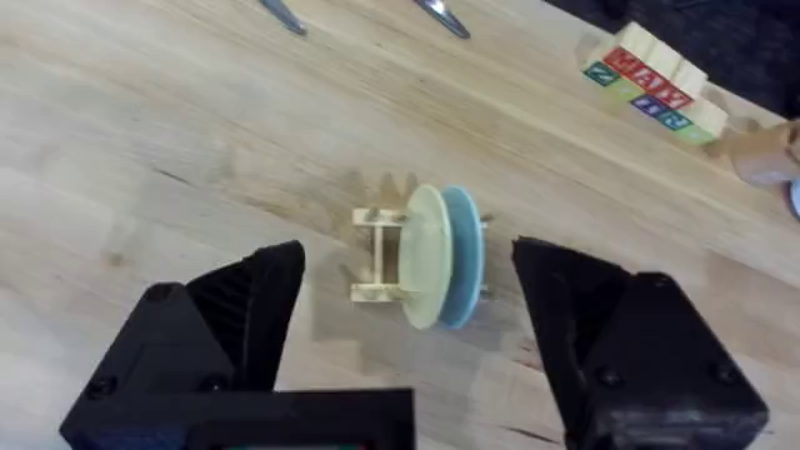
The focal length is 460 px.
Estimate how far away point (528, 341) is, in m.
0.442
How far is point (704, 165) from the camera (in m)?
0.497
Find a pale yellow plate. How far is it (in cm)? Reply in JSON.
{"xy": [426, 255], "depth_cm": 35.6}
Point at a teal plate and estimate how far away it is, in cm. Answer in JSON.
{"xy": [461, 255], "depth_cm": 34.2}
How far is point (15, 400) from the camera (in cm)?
36.6
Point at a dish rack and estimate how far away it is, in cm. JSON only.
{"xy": [380, 260], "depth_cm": 41.7}
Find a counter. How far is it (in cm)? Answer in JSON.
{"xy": [149, 125], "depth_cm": 40.5}
